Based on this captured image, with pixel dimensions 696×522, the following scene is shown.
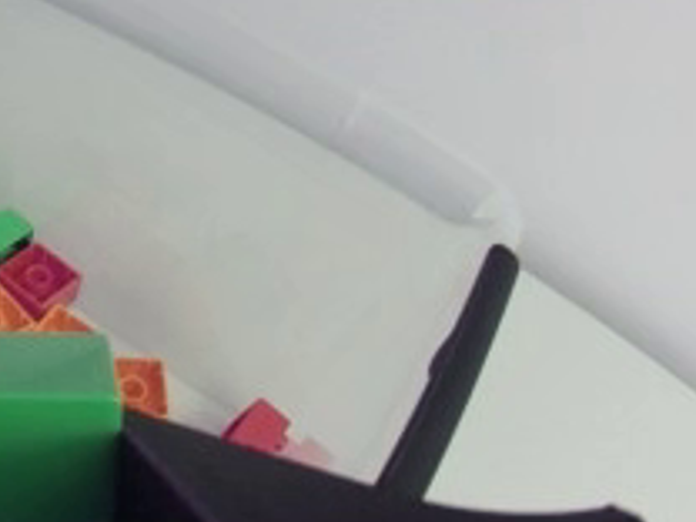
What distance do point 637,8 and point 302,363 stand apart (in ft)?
0.961

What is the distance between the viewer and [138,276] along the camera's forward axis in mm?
347

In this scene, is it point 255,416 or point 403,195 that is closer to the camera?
point 403,195

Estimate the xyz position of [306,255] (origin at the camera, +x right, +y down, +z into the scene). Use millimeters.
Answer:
(-17, -2, 305)

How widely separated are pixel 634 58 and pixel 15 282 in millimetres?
385

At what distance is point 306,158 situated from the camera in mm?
284

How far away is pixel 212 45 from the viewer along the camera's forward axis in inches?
10.83

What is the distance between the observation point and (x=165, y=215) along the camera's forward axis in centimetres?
32.2

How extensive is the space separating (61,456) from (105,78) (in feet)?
0.800

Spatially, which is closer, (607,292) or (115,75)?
(115,75)

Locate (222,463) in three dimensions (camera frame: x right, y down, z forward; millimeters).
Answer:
(-12, 20, 74)

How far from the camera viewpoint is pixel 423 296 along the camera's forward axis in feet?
0.933

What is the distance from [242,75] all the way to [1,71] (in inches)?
4.80

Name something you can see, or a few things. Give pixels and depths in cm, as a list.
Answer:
- green brick (35, 453): 8.2 cm
- container (195, 31): 27.4 cm

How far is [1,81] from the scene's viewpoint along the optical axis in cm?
31.4

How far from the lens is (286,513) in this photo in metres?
0.061

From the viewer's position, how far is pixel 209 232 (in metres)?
0.318

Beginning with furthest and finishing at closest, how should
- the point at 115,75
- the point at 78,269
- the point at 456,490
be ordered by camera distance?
the point at 456,490
the point at 78,269
the point at 115,75
